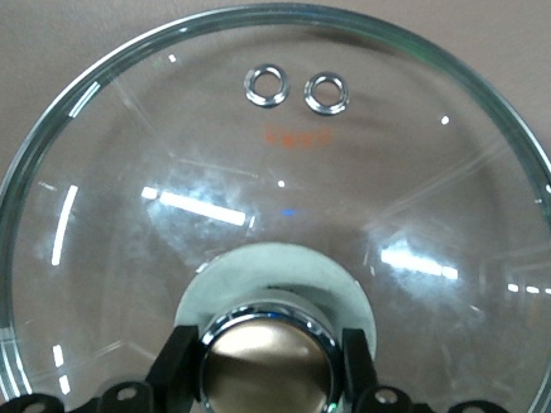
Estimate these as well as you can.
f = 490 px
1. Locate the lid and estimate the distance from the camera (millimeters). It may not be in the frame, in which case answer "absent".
<284, 168>, 218 mm
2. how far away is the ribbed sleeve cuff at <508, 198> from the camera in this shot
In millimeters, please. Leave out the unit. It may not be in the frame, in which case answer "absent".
absent
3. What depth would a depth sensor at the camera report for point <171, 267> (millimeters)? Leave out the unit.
224
